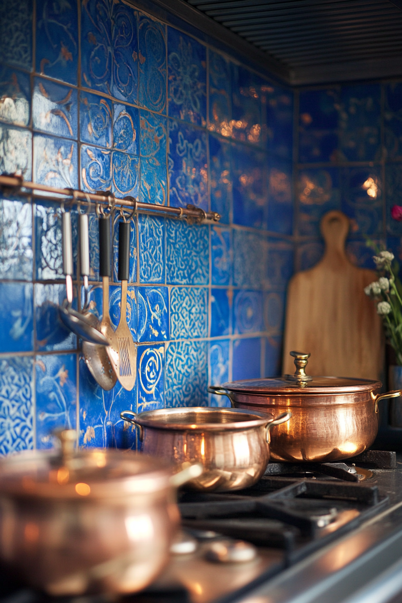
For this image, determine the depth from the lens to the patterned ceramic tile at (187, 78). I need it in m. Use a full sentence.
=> Seen from the camera, the patterned ceramic tile at (187, 78) lies at a depth of 1.88 metres.
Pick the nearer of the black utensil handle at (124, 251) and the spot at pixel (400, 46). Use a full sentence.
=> From the camera's viewpoint, the closer of the black utensil handle at (124, 251) and the spot at pixel (400, 46) is the black utensil handle at (124, 251).
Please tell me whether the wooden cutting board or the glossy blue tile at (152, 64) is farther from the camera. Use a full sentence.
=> Between the wooden cutting board and the glossy blue tile at (152, 64), the greater distance from the camera belongs to the wooden cutting board.
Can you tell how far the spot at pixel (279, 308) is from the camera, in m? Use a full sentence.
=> Relative to the camera, the spot at pixel (279, 308) sits at a depth of 2.20 metres.
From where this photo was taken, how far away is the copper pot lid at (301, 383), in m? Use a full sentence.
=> The camera sees the copper pot lid at (301, 383) at a depth of 1.75 metres.
